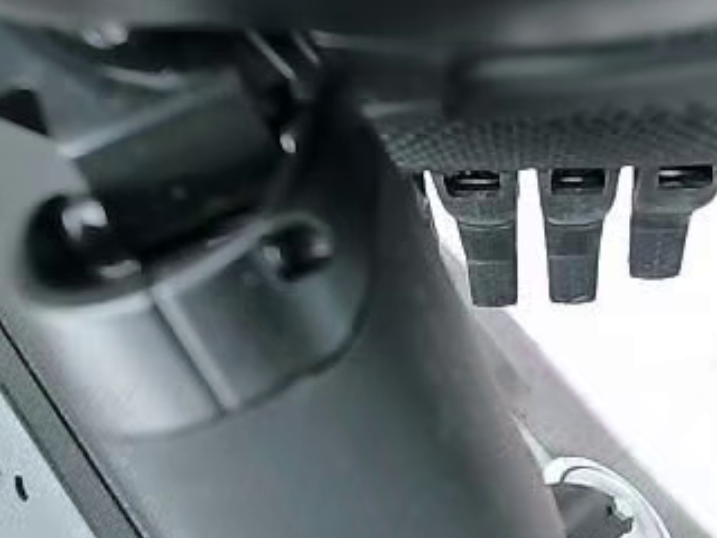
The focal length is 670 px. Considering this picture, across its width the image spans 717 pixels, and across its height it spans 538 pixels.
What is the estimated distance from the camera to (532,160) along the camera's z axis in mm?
82

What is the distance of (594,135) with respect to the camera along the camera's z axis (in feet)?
0.227

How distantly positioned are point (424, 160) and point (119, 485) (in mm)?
296

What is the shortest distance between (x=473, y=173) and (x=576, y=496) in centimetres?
50.1

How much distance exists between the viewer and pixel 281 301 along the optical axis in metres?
0.050

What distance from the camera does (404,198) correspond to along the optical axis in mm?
62

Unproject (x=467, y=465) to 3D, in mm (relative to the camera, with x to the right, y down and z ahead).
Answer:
(10, 18, 59)

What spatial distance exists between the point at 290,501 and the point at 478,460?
0.018 m

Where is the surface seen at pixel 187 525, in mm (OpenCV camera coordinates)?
(-14, 20, 55)

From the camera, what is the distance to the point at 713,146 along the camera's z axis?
68 mm

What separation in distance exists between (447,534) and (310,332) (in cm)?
2.4

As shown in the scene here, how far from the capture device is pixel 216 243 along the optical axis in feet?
0.166

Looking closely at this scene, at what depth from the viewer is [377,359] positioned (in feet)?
0.177

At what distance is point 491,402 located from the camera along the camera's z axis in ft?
0.215

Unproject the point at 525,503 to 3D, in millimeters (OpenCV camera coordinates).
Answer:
(17, 24, 66)

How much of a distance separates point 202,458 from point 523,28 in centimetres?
4.0

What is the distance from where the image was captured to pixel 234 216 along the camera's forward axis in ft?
0.177
